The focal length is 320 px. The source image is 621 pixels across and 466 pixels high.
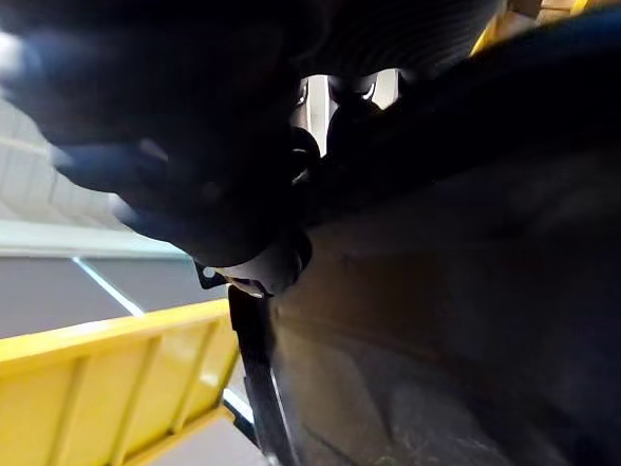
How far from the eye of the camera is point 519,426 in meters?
0.093

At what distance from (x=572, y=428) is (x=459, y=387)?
2.7 centimetres

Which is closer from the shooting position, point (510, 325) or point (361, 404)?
point (510, 325)

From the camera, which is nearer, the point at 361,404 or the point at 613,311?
the point at 613,311

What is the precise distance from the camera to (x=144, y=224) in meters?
0.068

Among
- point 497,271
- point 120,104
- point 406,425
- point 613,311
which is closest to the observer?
point 120,104

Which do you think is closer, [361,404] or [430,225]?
[430,225]

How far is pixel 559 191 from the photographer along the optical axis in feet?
0.263

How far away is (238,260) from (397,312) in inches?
2.34

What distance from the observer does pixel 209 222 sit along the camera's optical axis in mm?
65

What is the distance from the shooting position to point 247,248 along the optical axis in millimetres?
77

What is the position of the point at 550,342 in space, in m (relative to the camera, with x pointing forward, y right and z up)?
(0.084, 0.061, -0.028)

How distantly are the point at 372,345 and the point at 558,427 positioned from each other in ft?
0.179

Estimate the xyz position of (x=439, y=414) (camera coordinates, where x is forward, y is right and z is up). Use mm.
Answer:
(107, 43, -61)

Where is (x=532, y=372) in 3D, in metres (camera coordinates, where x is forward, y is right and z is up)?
(0.088, 0.059, -0.037)

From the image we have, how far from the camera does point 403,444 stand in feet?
0.390

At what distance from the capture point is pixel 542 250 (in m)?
0.085

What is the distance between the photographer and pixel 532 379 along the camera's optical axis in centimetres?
8.8

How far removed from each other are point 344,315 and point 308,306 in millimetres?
16

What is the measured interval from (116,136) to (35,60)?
0.040 feet

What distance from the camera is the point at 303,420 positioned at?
14.5 cm

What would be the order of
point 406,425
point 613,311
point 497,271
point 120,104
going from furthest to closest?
point 406,425 → point 497,271 → point 613,311 → point 120,104
